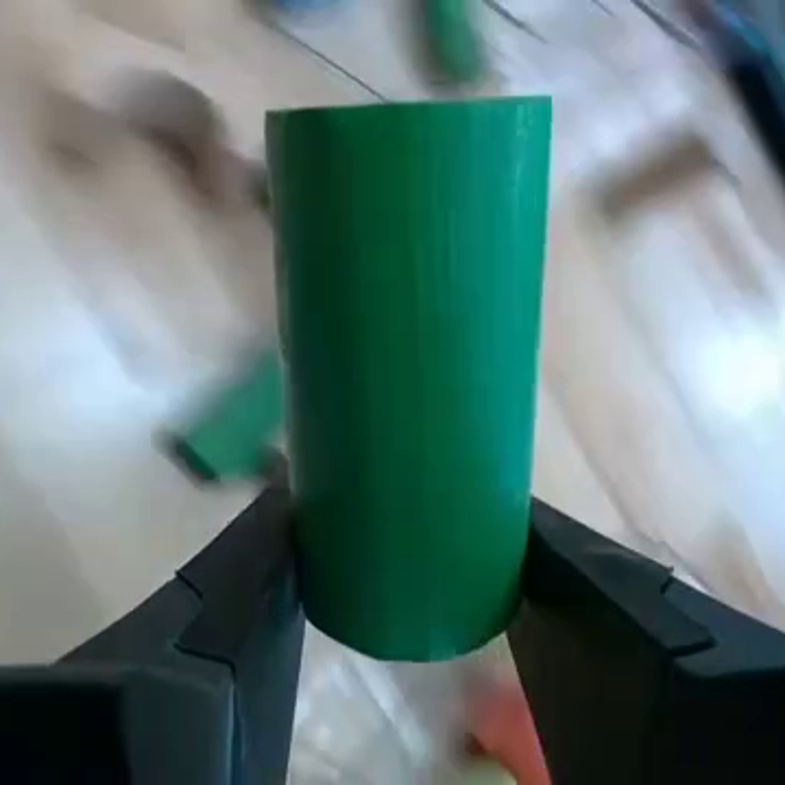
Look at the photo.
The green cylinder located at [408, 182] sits seven centimetres from the camera.
